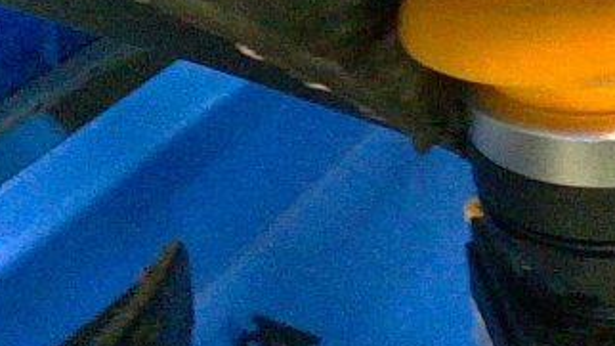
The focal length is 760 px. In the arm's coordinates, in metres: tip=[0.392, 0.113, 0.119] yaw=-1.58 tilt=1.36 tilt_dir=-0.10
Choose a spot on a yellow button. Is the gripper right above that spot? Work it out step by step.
Yellow button: pixel (602, 6)
Where the gripper would land: (461, 293)
Error right in the picture: about -0.013 m (measured parallel to the ground, though from here the point appears right of the landing spot)
Error up in the picture: about -0.007 m (measured parallel to the ground, though from here the point appears above the landing spot)
Picture right, in the arm's axes = (cos(yaw), sin(yaw)) = (cos(-1.58), sin(-1.58)) = (-0.009, -1.000)
Picture up, in the arm's axes = (-sin(yaw), cos(yaw)) = (1.000, -0.009)
Move = error right * picture right + error up * picture up = -0.013 * (-0.009, -1.000) + (-0.007) * (1.000, -0.009) = (-0.007, 0.013) m
New position = tip + move = (0.392, 0.113) + (-0.007, 0.013) = (0.385, 0.126) m
Distance to move = sqrt((-0.007)^2 + 0.013^2) = 0.015 m
Lined up (within 0.02 m)? 0.015 < 0.02, so yes
